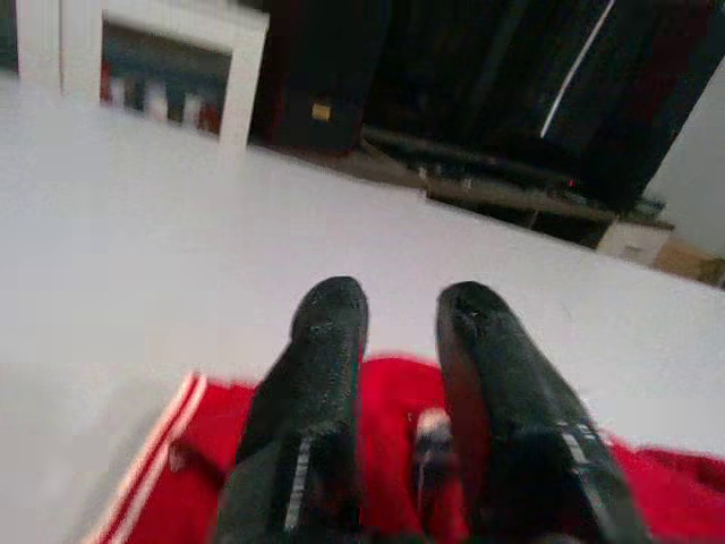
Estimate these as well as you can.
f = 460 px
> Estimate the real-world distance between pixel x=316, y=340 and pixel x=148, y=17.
About 1.037 m, straight-line.
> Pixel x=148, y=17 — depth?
Depth: 0.884 m.
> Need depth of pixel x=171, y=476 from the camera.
Its depth is about 0.151 m.
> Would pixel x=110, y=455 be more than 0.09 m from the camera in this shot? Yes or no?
yes
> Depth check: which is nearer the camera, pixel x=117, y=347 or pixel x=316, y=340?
The closer one is pixel x=316, y=340.
